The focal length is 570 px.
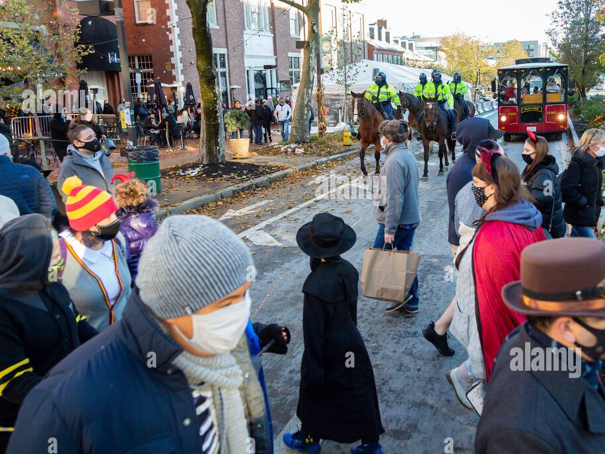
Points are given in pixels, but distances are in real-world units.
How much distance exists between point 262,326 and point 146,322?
128 cm

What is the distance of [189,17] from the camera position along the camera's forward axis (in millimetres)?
30156

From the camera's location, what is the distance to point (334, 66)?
105 feet

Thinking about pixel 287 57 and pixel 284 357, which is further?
pixel 287 57

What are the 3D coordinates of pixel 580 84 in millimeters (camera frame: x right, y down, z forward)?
(14347, -7343, 28200)

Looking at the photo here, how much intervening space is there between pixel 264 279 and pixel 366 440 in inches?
155

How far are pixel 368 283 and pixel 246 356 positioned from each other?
3.29 m

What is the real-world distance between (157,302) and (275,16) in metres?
41.3

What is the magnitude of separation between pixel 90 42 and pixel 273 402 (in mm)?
22456

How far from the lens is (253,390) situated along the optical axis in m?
2.14

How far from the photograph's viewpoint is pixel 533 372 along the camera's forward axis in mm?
1735

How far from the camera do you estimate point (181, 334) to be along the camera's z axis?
5.92 feet

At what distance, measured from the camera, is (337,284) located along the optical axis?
12.1ft

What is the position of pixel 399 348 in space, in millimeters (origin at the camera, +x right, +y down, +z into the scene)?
(920, 1150, 5340)

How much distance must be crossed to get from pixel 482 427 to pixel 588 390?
0.36 metres

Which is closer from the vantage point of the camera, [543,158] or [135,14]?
[543,158]

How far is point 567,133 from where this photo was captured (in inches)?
909

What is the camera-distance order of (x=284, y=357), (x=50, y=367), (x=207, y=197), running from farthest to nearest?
1. (x=207, y=197)
2. (x=284, y=357)
3. (x=50, y=367)

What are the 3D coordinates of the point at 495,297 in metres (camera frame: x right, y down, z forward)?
(1.13, 0.41, 3.23)

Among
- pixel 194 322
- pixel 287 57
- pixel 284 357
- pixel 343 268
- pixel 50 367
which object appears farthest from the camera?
pixel 287 57

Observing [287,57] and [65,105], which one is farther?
[287,57]

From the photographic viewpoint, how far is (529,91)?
72.4ft

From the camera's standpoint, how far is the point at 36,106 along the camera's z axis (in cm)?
1682
